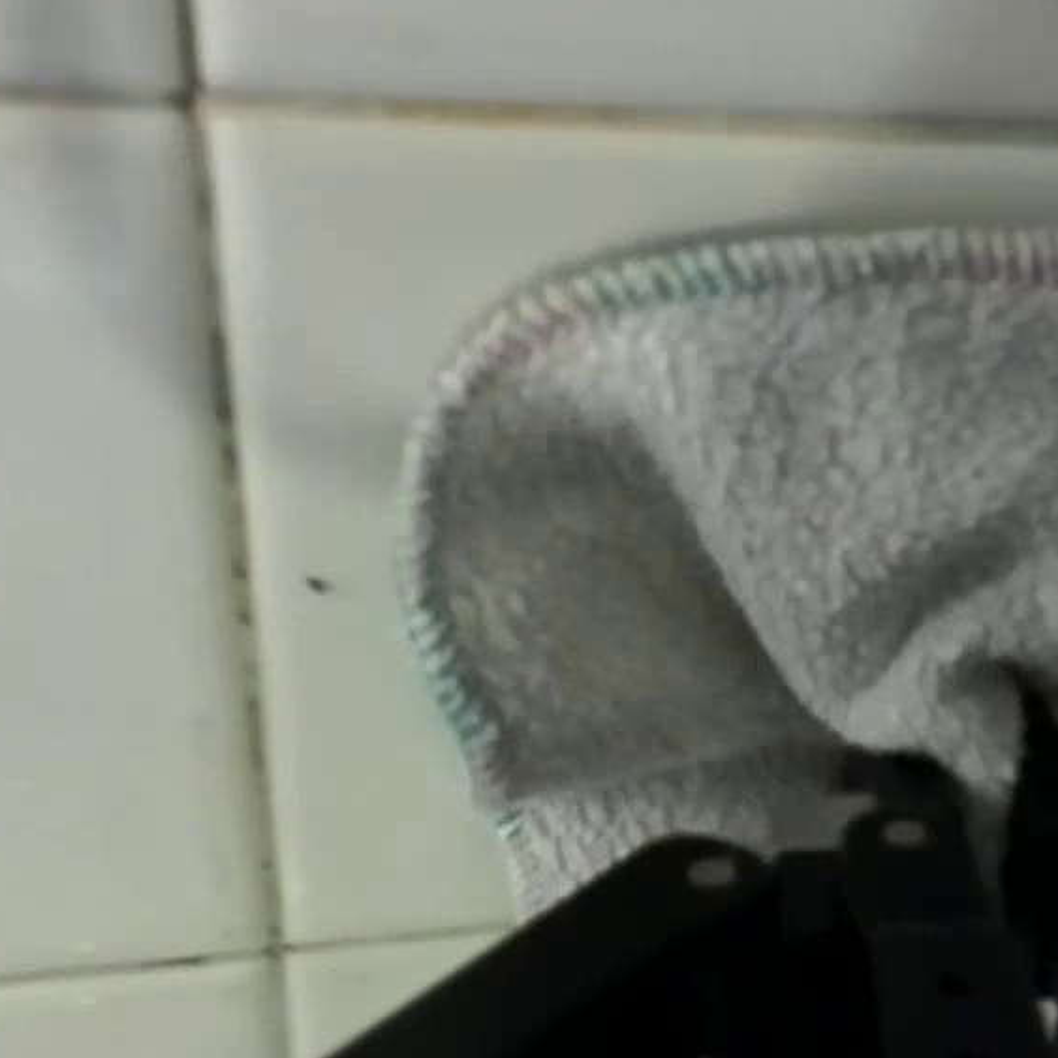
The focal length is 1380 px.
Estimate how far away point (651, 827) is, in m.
0.168
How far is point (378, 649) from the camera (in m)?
0.149
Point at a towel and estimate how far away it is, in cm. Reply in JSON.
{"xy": [963, 410], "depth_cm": 14.0}
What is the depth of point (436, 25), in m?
0.110
